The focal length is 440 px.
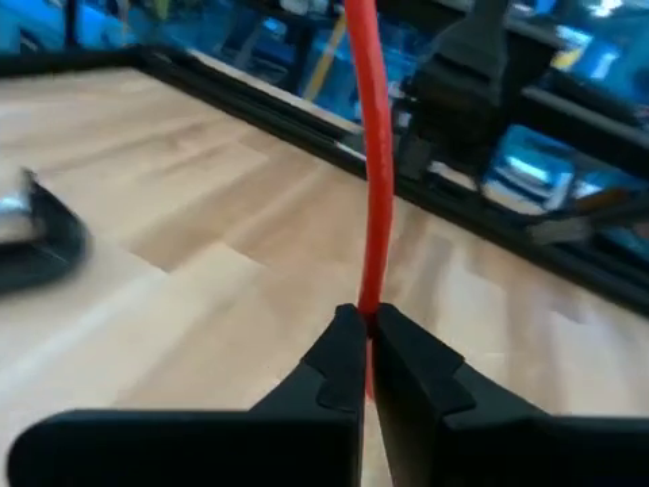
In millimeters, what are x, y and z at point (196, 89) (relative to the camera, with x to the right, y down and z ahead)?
(-154, -185, 526)

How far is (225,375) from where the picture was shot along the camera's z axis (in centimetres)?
22.1

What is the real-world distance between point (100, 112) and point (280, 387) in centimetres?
42.9

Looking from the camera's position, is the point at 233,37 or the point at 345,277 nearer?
the point at 345,277

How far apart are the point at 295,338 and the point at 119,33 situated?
3.58 metres

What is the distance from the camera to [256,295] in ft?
0.91

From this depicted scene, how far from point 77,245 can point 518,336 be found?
1.031 feet

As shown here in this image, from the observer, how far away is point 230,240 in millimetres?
316

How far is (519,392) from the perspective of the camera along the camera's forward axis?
0.29 meters

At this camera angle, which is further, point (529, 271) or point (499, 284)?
point (529, 271)

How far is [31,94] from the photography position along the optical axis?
0.39 m

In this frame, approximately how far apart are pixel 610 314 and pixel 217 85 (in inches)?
19.81

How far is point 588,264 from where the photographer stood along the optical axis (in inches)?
18.38

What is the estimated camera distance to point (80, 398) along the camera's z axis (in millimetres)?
186

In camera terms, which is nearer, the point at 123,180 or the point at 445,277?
the point at 123,180

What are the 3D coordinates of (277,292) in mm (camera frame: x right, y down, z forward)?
(-31, 32, 287)

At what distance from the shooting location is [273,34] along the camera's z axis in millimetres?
2588

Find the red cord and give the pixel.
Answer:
[372,163]
